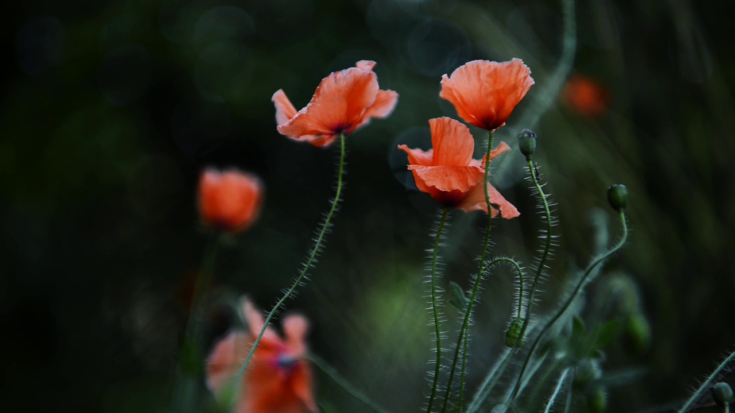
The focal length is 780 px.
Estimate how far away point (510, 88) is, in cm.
46.9
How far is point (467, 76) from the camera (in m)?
0.47
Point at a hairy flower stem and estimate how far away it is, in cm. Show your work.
Location: (305, 266)
Endpoints: (239, 385), (343, 133)
Size in pixels = sqrt((343 - 239)**2 + (385 - 133)**2) = 273 px
Physical size ~ 15.0 cm
Depth = focal length * physical size / size in pixels = 780 * 15.0 / 273 = 42.9 cm
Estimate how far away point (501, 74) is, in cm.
46.8
